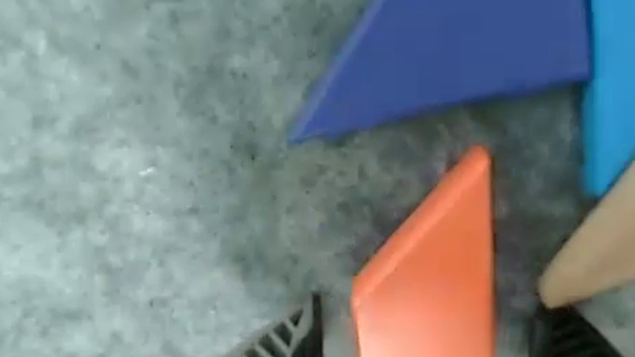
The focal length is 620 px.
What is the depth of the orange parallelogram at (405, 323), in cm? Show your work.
True size ≈ 2.4 cm
Edge pixels: (356, 325), (494, 322)
Apparent size = √((494 − 356)² + (325 − 322)²) = 138 px
Depth = focal length × true size ÷ apparent size = 620 × 2.4 ÷ 138 = 10.8 cm
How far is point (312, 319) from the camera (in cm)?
10.5
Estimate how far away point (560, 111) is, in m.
0.097
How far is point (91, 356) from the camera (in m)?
0.112
